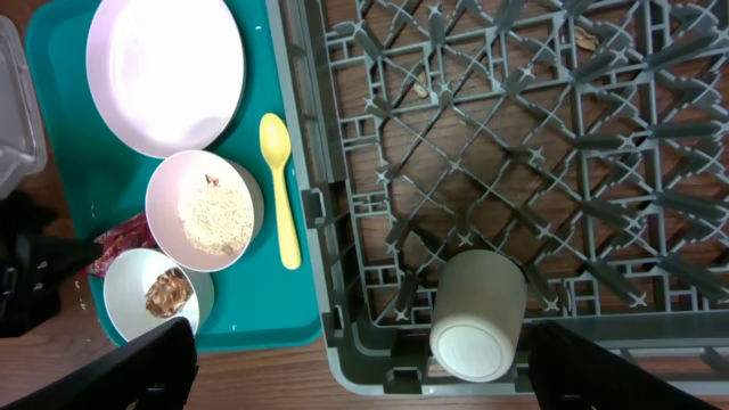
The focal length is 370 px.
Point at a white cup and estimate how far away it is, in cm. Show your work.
Position in the image: (482, 286)
Endpoints: (466, 379), (490, 251)
Size in the image = sqrt((490 - 466)^2 + (379 - 251)^2) = 130 px
True size: about 10.3 cm
Depth = focal length * true size / size in the image = 370 * 10.3 / 130 = 29.3 cm
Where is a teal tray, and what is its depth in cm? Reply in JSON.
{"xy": [264, 317], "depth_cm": 41.3}
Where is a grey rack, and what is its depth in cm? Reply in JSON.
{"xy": [459, 109], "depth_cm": 32.3}
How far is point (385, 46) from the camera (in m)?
0.326
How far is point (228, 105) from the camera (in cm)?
37.7
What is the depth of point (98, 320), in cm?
47.2
